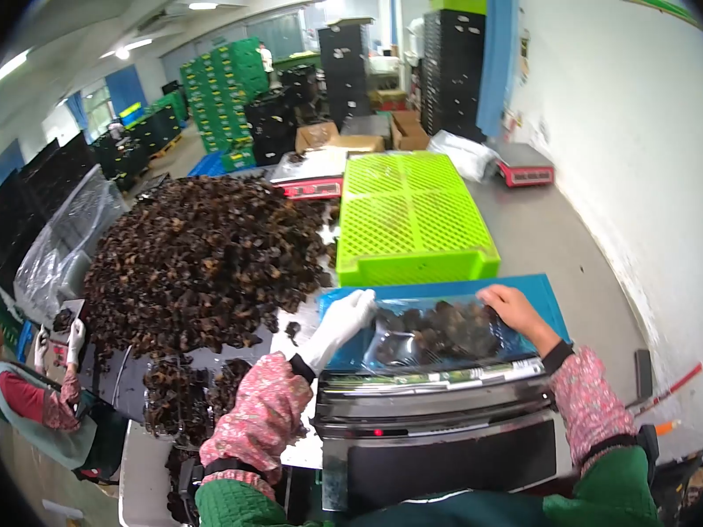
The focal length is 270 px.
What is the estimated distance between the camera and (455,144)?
1.009 metres

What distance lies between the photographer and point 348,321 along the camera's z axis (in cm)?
40.7

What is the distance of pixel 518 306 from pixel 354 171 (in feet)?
2.150

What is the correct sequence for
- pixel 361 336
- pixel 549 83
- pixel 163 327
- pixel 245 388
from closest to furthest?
pixel 245 388
pixel 361 336
pixel 163 327
pixel 549 83

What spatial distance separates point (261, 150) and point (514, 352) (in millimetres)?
3121

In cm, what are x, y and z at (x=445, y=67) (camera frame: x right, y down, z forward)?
(61.0, -131.2, 136.7)

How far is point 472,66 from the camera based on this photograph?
1.244m

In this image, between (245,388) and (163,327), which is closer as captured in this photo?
(245,388)

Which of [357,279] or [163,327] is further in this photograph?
[163,327]

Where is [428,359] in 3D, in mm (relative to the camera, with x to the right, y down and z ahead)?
(123, 156, 405)

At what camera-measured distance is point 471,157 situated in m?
0.954

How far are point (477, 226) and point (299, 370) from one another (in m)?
0.529

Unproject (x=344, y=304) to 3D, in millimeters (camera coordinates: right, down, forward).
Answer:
(-11, 66, 434)

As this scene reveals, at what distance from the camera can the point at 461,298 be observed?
47.8 centimetres

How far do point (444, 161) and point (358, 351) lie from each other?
711 millimetres

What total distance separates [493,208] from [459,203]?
0.387 metres

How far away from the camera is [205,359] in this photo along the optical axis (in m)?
0.640

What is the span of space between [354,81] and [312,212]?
1.848m

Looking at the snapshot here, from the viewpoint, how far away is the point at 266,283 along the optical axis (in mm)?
740

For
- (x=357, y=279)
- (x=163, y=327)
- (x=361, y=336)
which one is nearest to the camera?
(x=361, y=336)

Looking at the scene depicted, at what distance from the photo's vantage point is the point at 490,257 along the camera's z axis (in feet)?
1.809

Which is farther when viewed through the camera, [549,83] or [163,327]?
[549,83]

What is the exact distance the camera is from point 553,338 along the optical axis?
319 mm
